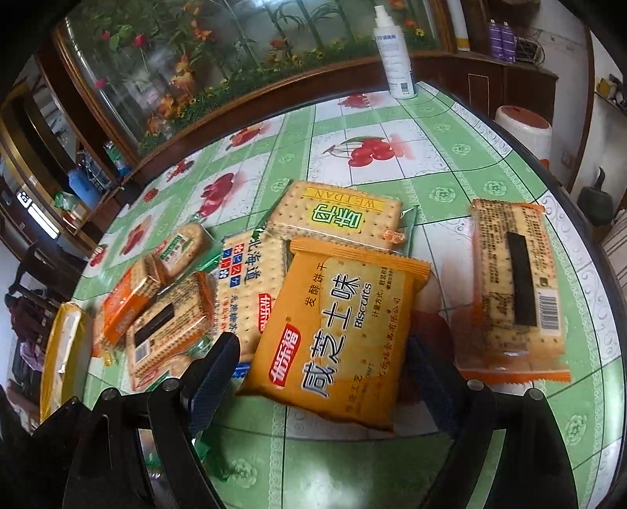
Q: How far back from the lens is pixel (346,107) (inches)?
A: The camera is 13.2 inches from pixel (346,107).
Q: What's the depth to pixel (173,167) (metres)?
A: About 0.472 metres from the camera.
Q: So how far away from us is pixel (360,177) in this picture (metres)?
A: It's roughly 0.211 metres from the lens.
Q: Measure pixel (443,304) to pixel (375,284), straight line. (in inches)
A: Looks like 1.8 inches.
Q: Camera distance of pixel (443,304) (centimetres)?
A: The camera is 12.6 centimetres from pixel (443,304).
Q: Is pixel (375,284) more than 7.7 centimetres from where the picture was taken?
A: yes
